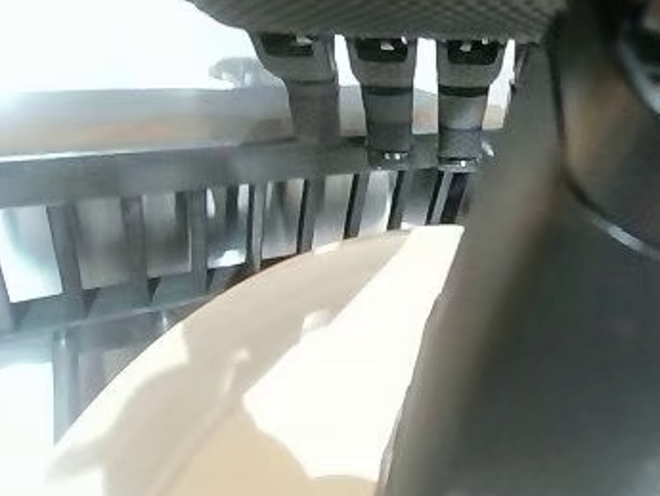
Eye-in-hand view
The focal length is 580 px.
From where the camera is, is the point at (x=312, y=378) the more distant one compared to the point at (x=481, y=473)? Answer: yes
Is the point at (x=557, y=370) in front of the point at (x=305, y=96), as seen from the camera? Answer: yes
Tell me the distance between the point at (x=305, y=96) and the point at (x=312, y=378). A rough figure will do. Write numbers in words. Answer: seventy-nine millimetres
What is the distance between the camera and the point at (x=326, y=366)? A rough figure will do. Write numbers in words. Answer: one hundred seventy-seven millimetres
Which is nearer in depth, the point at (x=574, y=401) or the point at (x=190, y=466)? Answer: the point at (x=574, y=401)
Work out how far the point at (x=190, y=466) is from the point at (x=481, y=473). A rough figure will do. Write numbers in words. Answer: one hundred four millimetres
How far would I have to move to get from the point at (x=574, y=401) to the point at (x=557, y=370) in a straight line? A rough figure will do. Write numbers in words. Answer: four millimetres
